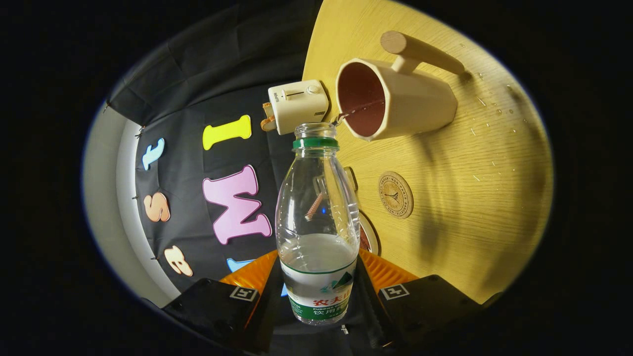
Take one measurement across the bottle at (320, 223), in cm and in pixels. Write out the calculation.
Actual size ≈ 5.7 cm
Edges: (275, 227), (359, 220)
Size in pixels = √((359 − 275)² + (227 − 220)²) = 84 px
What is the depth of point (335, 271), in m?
0.092
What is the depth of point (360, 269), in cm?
10.2
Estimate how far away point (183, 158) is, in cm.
62.2
